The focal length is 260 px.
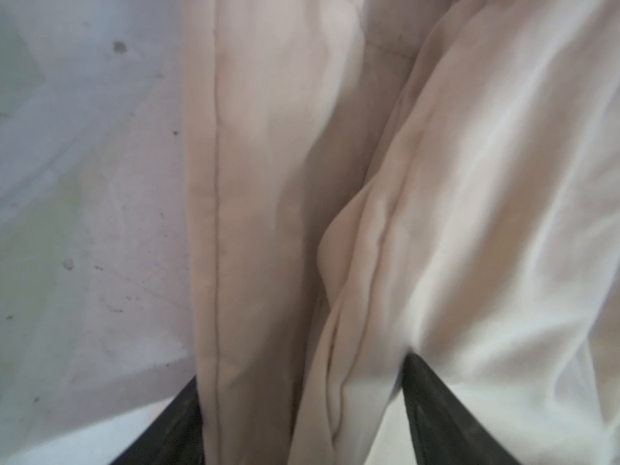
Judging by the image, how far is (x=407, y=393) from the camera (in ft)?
0.30

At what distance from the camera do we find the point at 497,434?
0.10m

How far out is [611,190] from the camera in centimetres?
7.4

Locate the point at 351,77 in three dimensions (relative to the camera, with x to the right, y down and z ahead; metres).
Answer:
(0.013, -0.044, 0.078)

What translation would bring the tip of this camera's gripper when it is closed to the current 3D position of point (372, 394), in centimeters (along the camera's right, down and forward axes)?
(1.8, 0.0, -1.2)

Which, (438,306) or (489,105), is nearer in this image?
(489,105)

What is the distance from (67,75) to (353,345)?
0.10 metres

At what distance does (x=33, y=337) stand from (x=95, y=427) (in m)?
0.04

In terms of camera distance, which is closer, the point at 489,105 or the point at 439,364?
the point at 489,105

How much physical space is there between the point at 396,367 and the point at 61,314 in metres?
0.10

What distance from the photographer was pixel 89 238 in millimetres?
77

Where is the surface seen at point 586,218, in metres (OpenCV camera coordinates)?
(0.082, -0.004, 0.076)

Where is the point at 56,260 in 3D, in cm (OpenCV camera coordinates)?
(-7.1, 0.7, 7.5)

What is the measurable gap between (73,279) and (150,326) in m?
0.03

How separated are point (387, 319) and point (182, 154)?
0.256 feet

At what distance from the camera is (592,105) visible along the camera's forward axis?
64 mm

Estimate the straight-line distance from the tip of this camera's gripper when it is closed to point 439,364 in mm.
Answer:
47

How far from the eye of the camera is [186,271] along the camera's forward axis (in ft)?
0.29

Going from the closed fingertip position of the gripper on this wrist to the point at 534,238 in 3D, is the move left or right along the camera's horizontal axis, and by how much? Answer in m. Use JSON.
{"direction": "right", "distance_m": 0.063}

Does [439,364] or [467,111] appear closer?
[467,111]

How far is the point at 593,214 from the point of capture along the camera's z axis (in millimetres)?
75

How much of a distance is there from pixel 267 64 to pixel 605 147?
98 millimetres

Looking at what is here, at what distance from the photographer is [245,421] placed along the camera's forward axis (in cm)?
8.8

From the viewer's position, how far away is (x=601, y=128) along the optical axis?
0.226 feet
